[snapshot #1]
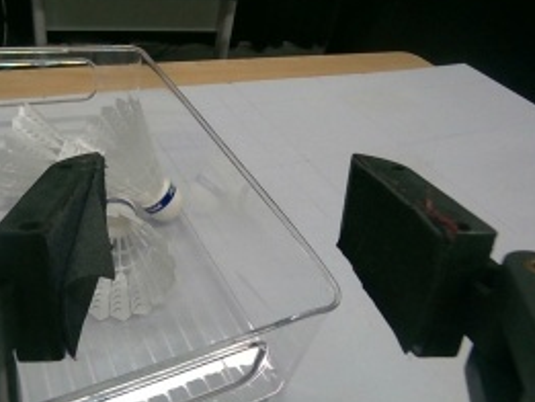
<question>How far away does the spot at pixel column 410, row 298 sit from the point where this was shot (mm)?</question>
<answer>roughly 89 mm</answer>
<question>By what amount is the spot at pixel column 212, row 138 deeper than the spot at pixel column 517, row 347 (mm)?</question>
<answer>roughly 188 mm</answer>
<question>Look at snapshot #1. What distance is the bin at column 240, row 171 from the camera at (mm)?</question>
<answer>roughly 239 mm</answer>
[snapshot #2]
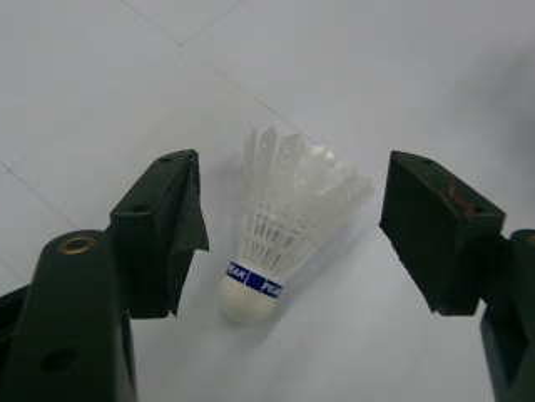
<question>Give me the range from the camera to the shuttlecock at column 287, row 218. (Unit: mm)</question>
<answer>roughly 147 mm</answer>
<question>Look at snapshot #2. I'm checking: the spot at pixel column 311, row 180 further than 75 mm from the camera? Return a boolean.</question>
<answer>true</answer>
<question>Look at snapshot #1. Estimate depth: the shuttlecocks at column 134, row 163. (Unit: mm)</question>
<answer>roughly 269 mm</answer>
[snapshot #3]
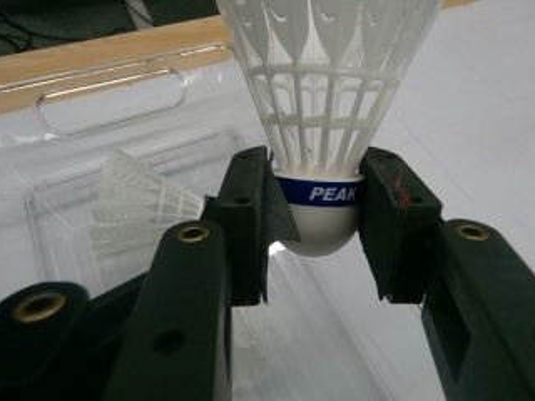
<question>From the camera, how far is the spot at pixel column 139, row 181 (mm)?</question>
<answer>roughly 202 mm</answer>
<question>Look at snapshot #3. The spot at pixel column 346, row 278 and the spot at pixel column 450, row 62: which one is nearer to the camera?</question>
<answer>the spot at pixel column 346, row 278</answer>
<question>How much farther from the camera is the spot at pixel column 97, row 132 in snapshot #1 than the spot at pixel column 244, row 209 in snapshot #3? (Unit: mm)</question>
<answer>196 mm</answer>
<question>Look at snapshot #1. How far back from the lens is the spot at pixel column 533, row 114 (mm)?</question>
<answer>roughly 617 mm</answer>
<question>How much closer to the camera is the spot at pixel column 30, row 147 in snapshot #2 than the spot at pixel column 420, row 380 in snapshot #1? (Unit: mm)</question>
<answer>72 mm</answer>
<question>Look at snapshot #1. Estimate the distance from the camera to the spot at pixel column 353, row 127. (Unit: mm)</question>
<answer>roughly 480 mm</answer>
